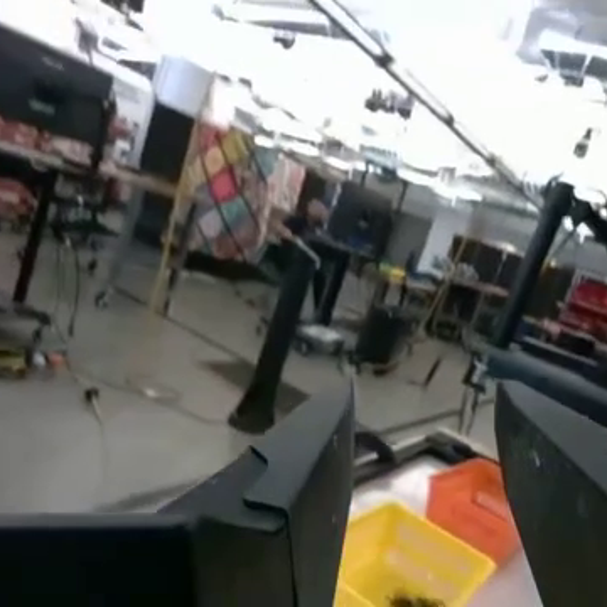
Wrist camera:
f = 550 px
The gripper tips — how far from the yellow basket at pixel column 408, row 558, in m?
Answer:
Approximately 0.430 m.
